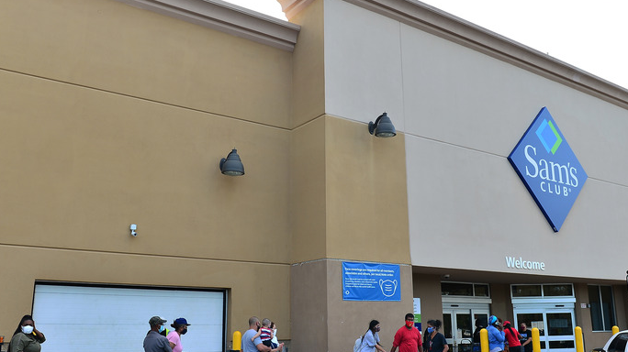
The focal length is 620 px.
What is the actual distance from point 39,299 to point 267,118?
23.0 ft

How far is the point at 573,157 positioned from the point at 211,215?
13.3 m

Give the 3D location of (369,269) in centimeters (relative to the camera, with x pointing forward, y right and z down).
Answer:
(1542, 138, 234)

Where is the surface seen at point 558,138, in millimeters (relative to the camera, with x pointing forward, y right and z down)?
(21294, 8475, -1288)

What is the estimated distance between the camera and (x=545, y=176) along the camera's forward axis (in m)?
20.3

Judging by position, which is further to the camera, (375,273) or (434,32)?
(434,32)

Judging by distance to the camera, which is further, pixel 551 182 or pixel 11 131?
pixel 551 182

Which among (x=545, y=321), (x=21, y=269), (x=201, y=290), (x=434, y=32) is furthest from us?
(x=545, y=321)

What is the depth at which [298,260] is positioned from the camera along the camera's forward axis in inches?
621

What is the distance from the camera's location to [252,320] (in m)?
11.0

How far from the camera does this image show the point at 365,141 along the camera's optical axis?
53.1 feet

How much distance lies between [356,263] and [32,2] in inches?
373

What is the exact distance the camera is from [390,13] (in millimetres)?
17417

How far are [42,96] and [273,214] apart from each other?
6007mm

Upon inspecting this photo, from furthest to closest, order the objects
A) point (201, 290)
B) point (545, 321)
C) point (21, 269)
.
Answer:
point (545, 321), point (201, 290), point (21, 269)

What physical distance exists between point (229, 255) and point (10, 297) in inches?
189

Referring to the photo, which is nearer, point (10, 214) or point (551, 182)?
point (10, 214)

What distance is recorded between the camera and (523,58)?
815 inches

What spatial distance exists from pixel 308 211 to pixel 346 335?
3192 millimetres

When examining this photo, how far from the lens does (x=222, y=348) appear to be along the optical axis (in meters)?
14.9

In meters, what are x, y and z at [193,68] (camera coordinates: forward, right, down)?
(15.69, -3.01, -2.70)

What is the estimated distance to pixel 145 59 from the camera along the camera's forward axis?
15069 mm

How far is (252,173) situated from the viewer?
15969 mm
